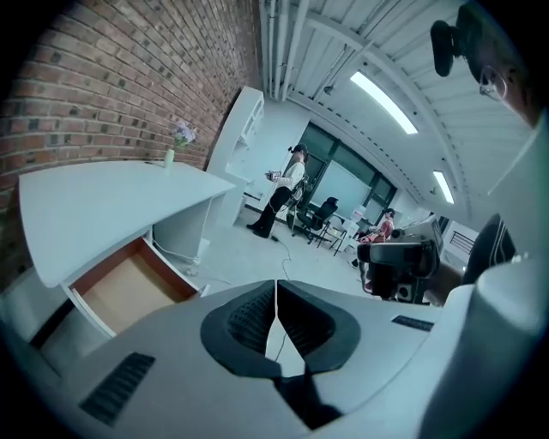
**How big is the depth gap between the standing person at (287,193) and pixel (379,258)?**
180 cm

**How big is the depth gap between pixel (343,201) and pixel (273,208)?**
163 cm

**How big is the depth gap between pixel (331,151) and pixel (194,162)?**
190 cm

**Does pixel (169,147) lie beyond 37 cm of the camera? True or false?**
True

